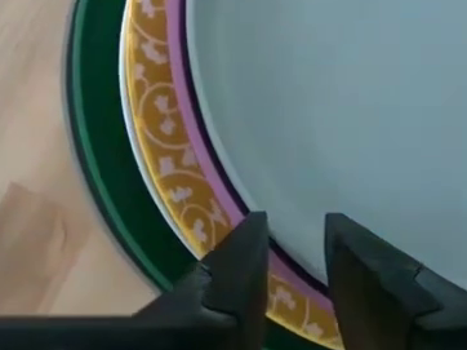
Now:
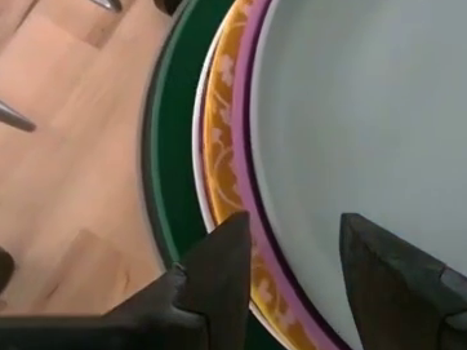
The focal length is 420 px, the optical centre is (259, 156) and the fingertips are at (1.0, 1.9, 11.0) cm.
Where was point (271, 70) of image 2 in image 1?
[205, 1]
